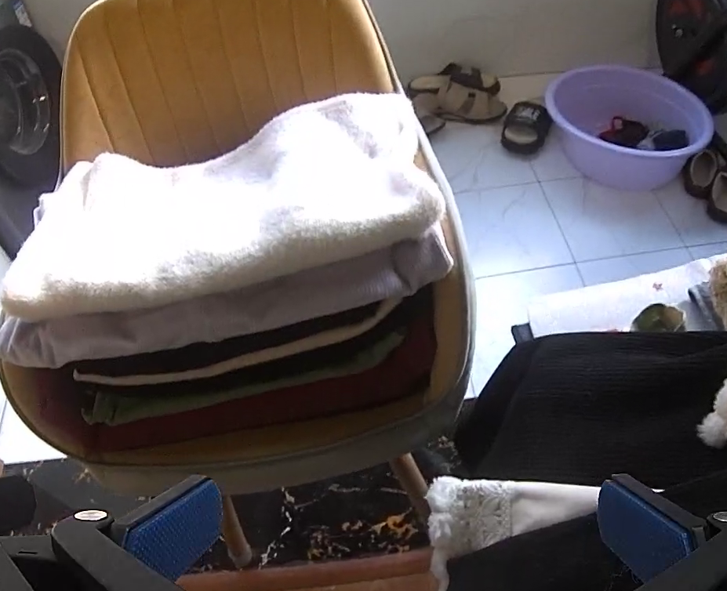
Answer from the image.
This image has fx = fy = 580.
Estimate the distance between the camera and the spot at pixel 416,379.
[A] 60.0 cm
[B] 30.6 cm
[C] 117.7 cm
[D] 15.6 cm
A
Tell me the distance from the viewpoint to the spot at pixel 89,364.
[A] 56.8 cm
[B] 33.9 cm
A
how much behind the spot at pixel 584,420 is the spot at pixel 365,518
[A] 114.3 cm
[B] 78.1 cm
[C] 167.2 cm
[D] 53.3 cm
D
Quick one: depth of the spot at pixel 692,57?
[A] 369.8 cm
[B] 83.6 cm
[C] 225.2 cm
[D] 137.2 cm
D
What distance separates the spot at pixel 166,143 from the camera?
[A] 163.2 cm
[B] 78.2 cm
B
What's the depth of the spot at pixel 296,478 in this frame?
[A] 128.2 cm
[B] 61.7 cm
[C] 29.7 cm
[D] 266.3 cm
B
